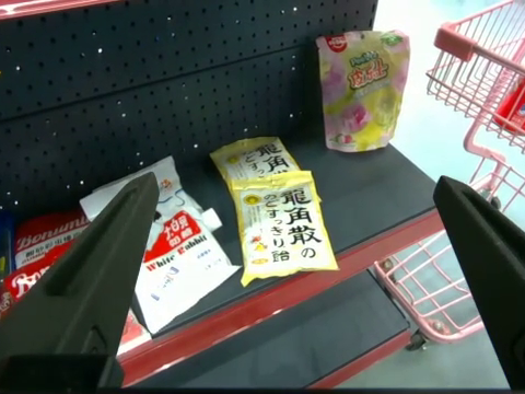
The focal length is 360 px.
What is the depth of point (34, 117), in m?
0.48
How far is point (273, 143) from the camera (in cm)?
66.0
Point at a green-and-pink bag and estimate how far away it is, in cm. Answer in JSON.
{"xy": [362, 88], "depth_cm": 61.3}
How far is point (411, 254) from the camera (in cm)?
105.5
